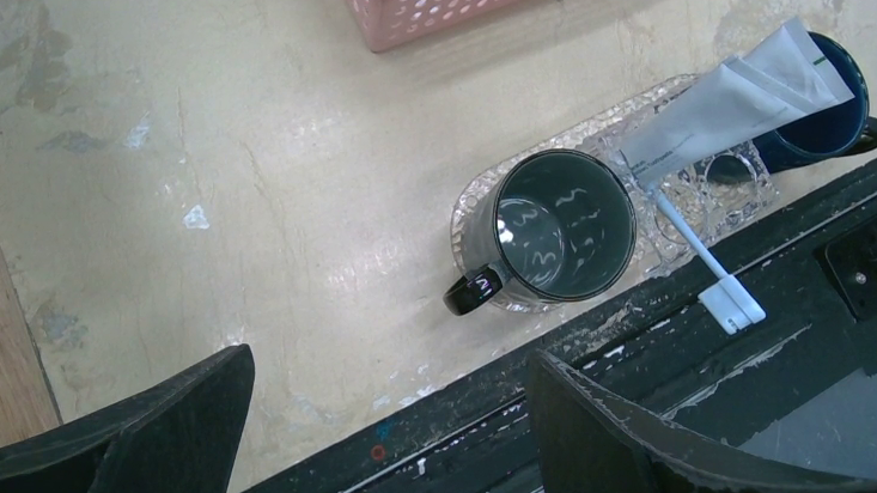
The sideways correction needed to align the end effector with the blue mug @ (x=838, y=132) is 308 mm to the right.
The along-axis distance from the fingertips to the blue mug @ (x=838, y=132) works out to 234 mm.
